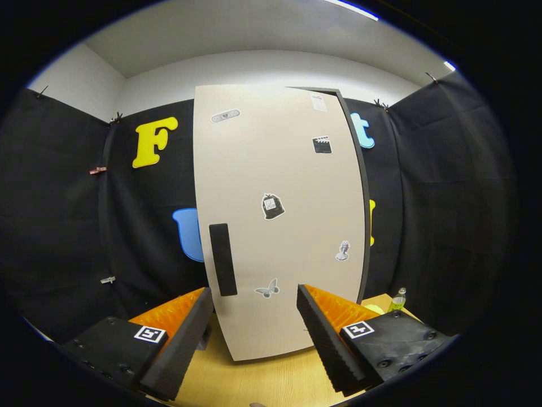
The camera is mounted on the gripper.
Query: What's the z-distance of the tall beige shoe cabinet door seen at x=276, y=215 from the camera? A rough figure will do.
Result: Estimated at 35 centimeters.
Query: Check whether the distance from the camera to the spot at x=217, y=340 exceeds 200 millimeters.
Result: yes
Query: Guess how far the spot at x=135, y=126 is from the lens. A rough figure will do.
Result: It's about 72 centimeters away.
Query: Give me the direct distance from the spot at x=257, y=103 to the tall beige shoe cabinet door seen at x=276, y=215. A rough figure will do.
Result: My estimate is 28 centimeters.
